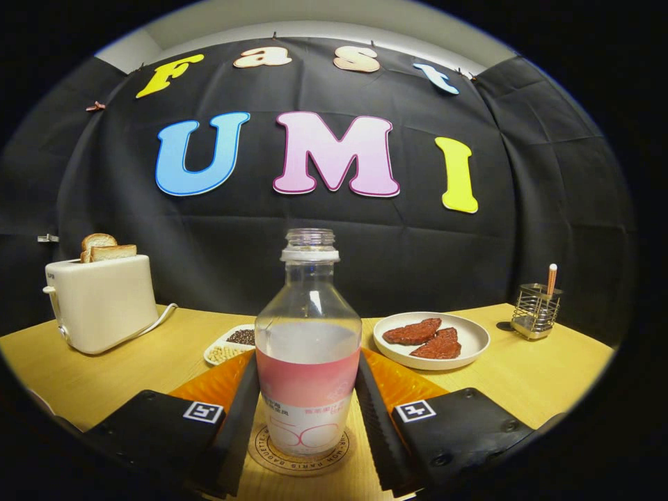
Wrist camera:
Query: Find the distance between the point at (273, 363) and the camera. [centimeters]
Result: 9.7
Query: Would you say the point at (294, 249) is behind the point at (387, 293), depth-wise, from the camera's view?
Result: No
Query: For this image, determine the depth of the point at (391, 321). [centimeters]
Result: 37.5
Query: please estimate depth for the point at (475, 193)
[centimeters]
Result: 64.7
